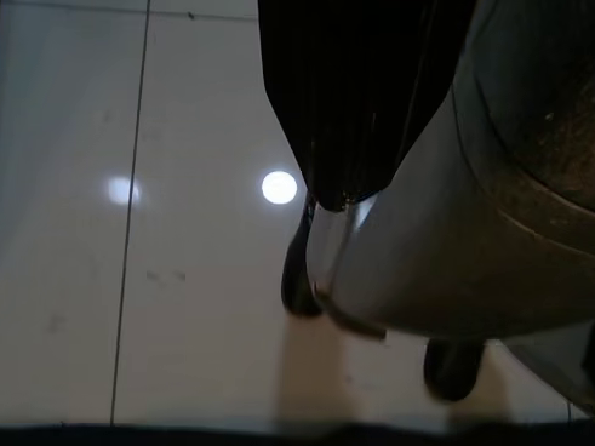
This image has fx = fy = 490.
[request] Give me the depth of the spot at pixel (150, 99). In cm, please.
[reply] 62.3
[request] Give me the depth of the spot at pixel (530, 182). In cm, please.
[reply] 8.0
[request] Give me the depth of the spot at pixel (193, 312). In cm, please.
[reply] 58.0
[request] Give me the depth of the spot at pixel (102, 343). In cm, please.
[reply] 56.8
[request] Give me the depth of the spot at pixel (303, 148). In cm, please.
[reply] 8.2
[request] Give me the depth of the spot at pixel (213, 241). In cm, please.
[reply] 59.6
